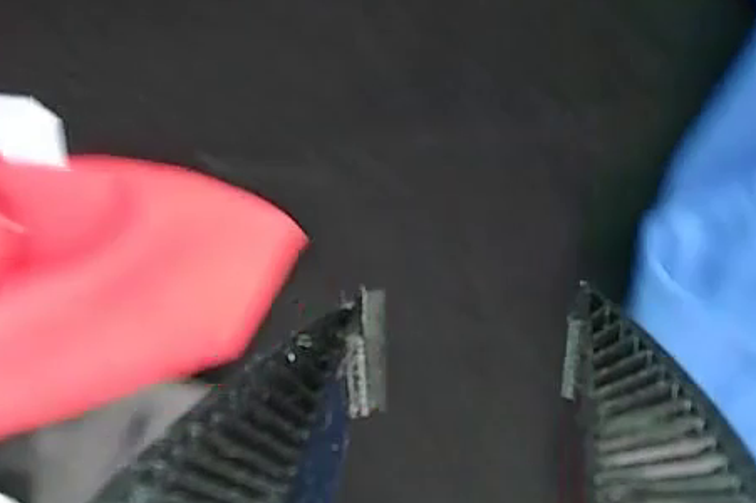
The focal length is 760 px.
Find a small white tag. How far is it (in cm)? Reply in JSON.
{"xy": [19, 126], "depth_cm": 20.1}
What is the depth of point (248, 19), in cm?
19.6
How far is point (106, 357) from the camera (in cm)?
20.3
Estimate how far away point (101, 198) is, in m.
0.202
